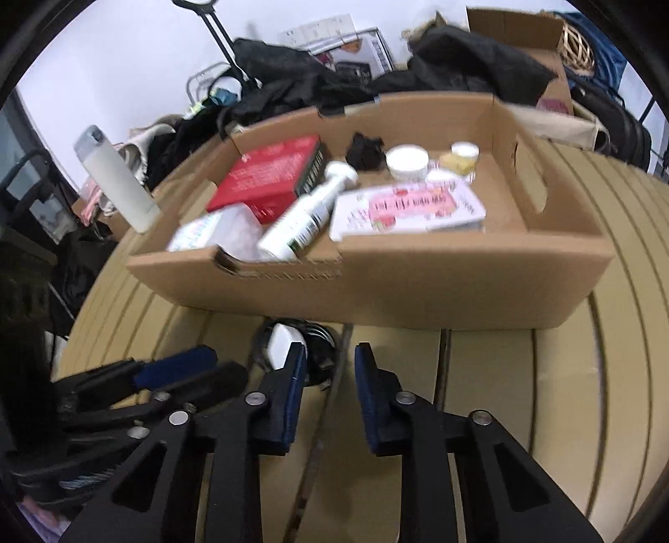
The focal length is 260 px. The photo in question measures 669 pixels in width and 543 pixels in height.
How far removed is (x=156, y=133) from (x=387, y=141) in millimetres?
668

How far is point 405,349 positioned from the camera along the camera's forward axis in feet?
0.450

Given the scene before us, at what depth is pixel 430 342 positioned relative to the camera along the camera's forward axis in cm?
13.5

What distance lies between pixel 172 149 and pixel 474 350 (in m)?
0.738

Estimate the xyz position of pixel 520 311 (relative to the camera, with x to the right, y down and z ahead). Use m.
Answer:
(0.095, 0.014, 0.103)

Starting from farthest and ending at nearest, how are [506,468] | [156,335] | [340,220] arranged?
[156,335] → [340,220] → [506,468]

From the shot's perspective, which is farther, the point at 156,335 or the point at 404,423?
the point at 156,335

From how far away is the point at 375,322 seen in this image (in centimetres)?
14.3

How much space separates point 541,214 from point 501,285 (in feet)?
0.306

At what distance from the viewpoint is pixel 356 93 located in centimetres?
39.4

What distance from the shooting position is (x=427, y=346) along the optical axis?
134 millimetres

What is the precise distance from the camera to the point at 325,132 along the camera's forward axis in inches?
9.60

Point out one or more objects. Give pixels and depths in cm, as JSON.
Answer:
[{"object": "charger", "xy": [281, 343], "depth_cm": 13.8}]

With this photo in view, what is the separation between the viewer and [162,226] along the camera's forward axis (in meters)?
0.202

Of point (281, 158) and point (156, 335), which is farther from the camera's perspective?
point (281, 158)

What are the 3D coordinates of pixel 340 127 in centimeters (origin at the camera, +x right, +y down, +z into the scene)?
(1.1, -16.6, 23.6)

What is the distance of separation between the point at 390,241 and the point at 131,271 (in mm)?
206

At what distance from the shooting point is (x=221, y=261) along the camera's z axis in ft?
0.415
